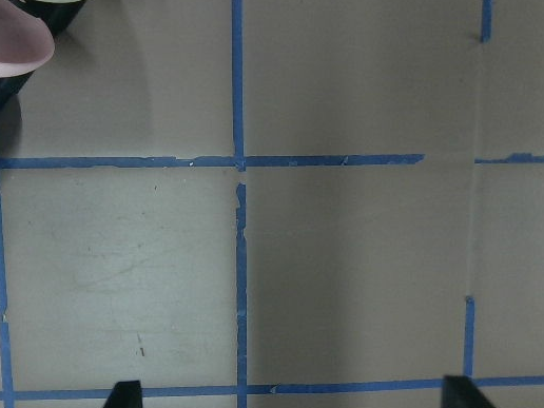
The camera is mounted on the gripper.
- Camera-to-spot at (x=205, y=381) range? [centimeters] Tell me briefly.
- The camera depth at the spot at (x=205, y=381) is 50.6 centimetres.
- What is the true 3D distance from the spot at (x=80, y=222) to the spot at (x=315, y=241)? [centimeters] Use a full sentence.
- The direct distance between the spot at (x=80, y=222) and the spot at (x=315, y=241) works out to 23.7 centimetres.
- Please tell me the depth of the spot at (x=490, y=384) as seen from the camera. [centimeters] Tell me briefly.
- The spot at (x=490, y=384) is at a depth of 53.4 centimetres.
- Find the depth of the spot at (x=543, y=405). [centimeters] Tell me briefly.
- The spot at (x=543, y=405) sits 54.2 centimetres from the camera.
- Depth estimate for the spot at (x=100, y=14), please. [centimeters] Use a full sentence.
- The distance between the lens and the spot at (x=100, y=14) is 46.0 centimetres.
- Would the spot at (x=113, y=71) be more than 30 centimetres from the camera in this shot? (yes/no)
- Yes
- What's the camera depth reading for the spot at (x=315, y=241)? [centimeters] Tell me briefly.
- The depth of the spot at (x=315, y=241) is 50.2 centimetres.
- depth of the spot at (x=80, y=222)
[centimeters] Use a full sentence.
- In camera coordinates, the spot at (x=80, y=222) has a depth of 47.8 centimetres.
